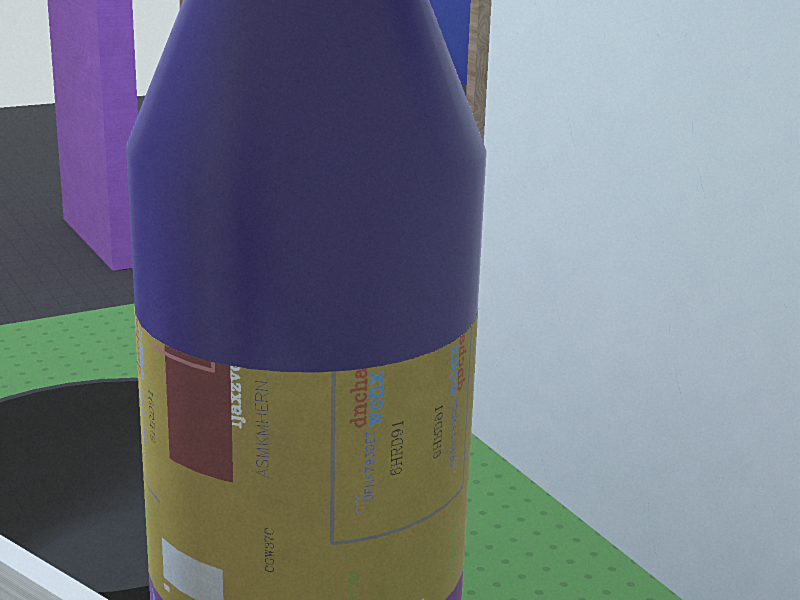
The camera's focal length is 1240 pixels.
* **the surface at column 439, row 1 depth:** 211.1 in.
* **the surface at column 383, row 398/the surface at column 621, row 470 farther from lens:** The surface at column 621, row 470.
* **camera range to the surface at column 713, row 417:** 24.3 in.
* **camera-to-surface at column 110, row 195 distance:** 119.5 in.
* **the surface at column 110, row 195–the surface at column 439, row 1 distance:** 106.0 in.
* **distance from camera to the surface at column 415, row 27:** 9.5 in.
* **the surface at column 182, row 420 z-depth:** 10.1 in.
